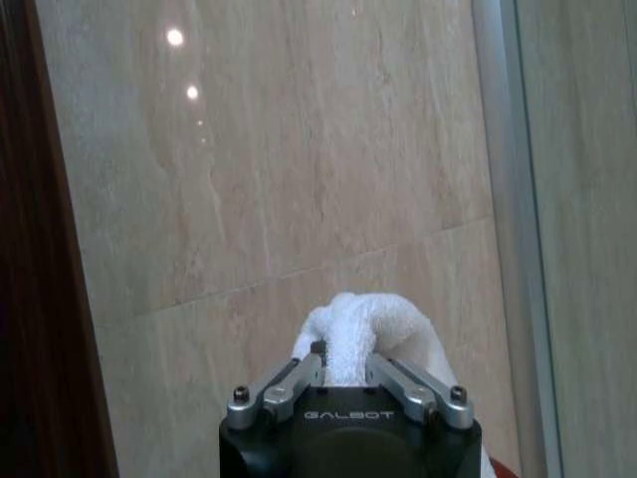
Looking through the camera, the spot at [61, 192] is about 31 cm away.
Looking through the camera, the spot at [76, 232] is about 32 cm away.
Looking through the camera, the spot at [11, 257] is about 29 cm away.
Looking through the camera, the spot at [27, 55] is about 29 cm away.
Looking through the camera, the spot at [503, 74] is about 41 cm away.
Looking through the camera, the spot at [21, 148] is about 29 cm away.
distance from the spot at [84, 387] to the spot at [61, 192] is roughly 14 cm
